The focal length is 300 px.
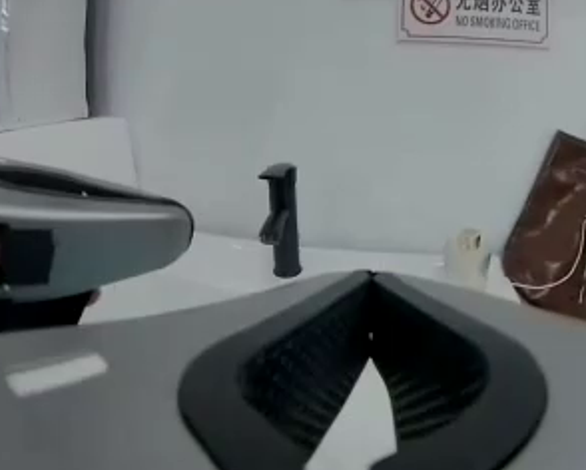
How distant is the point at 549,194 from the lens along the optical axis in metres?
0.36

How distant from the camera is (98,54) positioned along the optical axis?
573mm

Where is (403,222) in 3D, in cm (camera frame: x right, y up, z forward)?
(18.4, 1.6, 49.3)

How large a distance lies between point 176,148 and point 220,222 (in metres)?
0.17

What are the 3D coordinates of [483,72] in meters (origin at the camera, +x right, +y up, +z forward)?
(0.285, 0.233, 0.345)

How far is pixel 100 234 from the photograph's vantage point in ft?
0.34

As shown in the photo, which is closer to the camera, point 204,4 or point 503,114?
point 503,114

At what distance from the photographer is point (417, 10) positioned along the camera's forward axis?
1.106ft

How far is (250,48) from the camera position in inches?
17.92

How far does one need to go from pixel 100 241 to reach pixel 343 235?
462mm

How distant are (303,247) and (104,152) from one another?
0.43 metres

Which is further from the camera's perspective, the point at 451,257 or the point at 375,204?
the point at 375,204

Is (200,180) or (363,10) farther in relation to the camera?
(200,180)

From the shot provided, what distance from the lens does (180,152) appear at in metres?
0.59

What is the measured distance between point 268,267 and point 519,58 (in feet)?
1.74

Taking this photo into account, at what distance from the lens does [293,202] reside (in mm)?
454

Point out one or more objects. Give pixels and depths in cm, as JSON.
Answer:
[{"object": "bottle", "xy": [469, 257], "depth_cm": 37.3}]

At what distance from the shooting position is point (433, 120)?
1.331 feet
